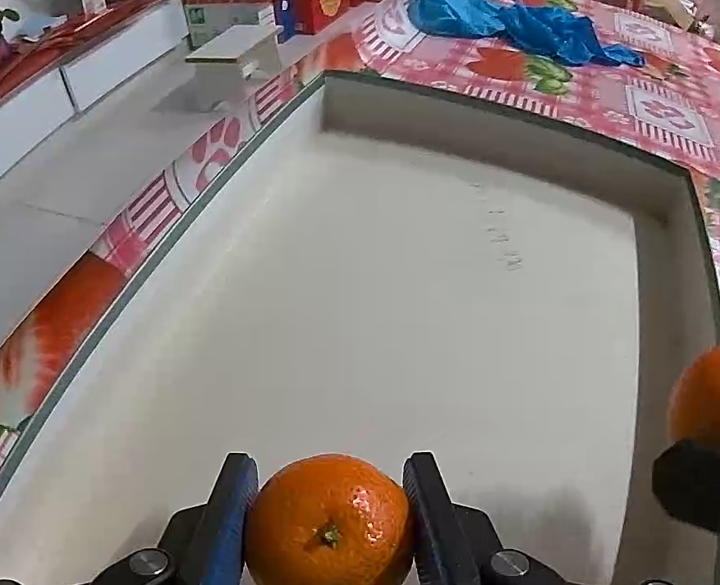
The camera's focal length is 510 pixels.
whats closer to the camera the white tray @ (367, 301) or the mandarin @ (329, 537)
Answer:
The mandarin
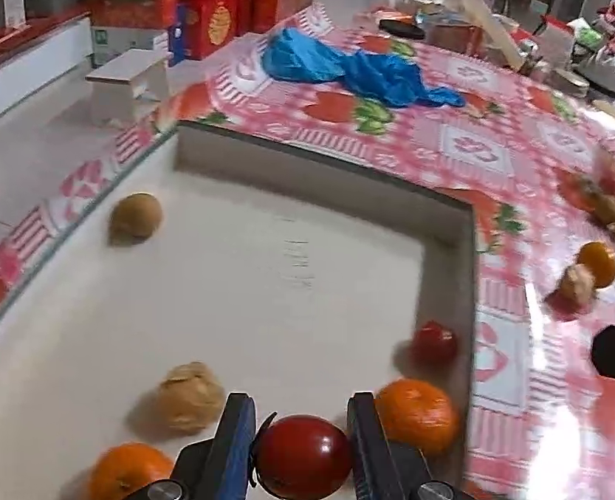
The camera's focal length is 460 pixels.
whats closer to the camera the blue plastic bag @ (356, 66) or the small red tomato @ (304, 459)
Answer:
The small red tomato
